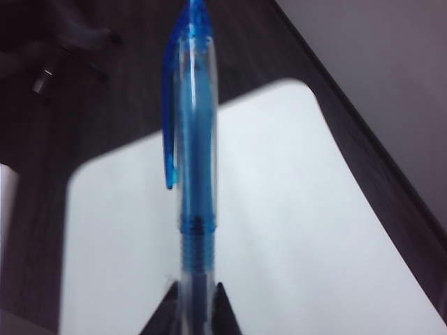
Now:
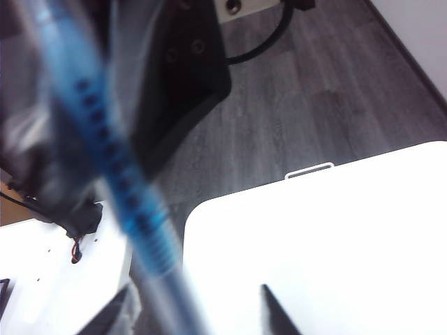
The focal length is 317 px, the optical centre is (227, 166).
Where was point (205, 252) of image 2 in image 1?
[86, 208]
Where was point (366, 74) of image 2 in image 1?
[260, 50]
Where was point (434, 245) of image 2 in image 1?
[277, 163]
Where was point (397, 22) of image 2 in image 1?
[283, 0]
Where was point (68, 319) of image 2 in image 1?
out of view
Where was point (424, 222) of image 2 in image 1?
[272, 147]
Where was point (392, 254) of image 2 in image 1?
[247, 176]
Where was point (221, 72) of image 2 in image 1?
moved
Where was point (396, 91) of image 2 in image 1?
[286, 64]
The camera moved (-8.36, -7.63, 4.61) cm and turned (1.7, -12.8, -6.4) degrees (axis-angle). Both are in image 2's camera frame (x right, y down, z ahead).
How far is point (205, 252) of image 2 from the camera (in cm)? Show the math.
In image 1: (86, 208)
Lens distortion: small
With the camera's turn undone = (86, 208) rotated by (-1.7, 12.8, 6.4) degrees = (160, 203)
Disparity in y = 203 - 252 = -49 px
Pixels from centre = 203 - 166 = 37 px
Depth = (focal length * move down - pixels from centre * move ahead) / disparity = (317 * (-7.63) - 37 * 4.61) / (-49) = (-2418.71 - 170.57) / (-49) = -2589.28 / (-49) = 52.8 cm
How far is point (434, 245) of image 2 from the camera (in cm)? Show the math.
In image 1: (277, 163)
Lens distortion: small
With the camera's turn undone = (277, 163) rotated by (-1.7, 12.8, 6.4) degrees = (353, 183)
Disparity in x = 353 - 434 = -81 px
Pixels from centre = 353 - 227 = 126 px
Depth = (focal length * move right - pixels from centre * move ahead) / disparity = (317 * (-8.36) - 126 * 4.61) / (-81) = (-2650.12 - 580.86) / (-81) = -3230.98 / (-81) = 39.9 cm
